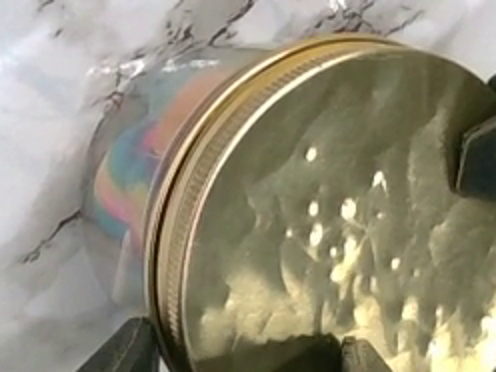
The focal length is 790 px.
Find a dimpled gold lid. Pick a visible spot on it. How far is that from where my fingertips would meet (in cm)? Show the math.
Where the fingertips would meet: pixel (259, 360), depth ≈ 14.9 cm
Dimpled gold lid: pixel (309, 227), depth ≈ 13.8 cm
Ahead = object depth − fingertip depth = 13.8 − 14.9 = -1.1 cm
Right of the fingertips ≈ 0.9 cm
Down from the fingertips ≈ -2.5 cm
Distance = √(ahead² + right² + down²) = √((-1.1)² + 0.9² + (-2.5)²) = 2.9 cm
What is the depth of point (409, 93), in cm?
14.1
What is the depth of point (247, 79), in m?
0.138
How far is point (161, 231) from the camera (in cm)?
13.5
